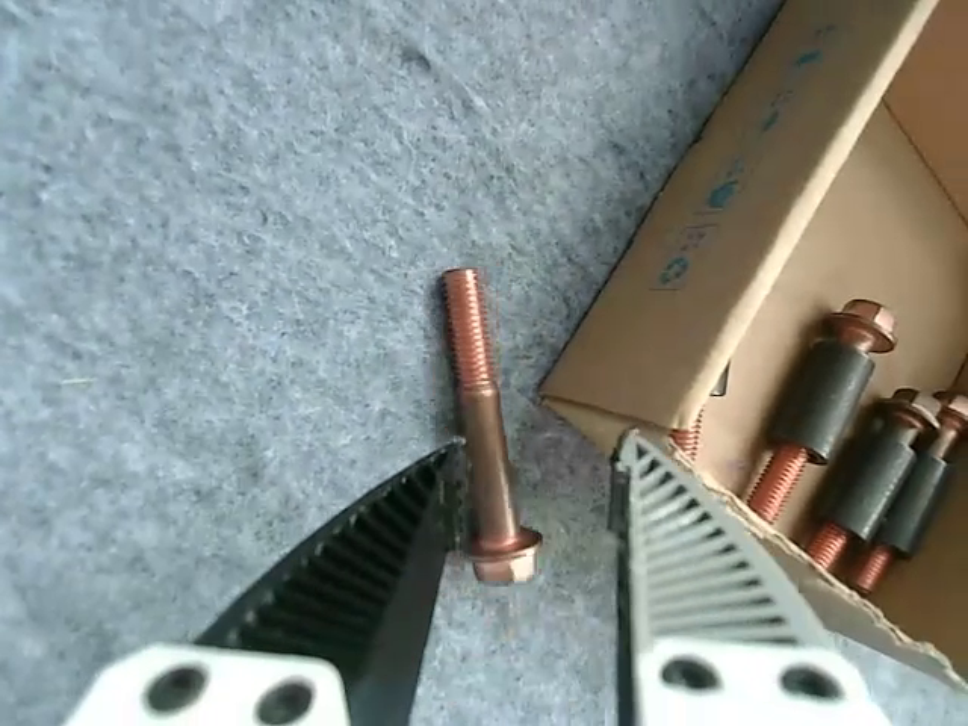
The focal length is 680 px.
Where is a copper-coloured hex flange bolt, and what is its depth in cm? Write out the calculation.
Pixel: (505, 545)
Opposite edges: (478, 272), (509, 582)
Span in the image = sqrt((509 - 478)^2 + (582 - 272)^2) = 312 px
Actual span ≈ 7.5 cm
Depth = focal length * actual span / span in the image = 680 * 7.5 / 312 = 16.3 cm
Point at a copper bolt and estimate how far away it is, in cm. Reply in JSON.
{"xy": [832, 540], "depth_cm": 21.9}
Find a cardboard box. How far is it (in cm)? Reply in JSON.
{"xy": [819, 195], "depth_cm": 14.6}
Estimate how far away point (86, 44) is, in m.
0.128
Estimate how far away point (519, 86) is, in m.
0.172
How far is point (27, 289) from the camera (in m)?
0.126
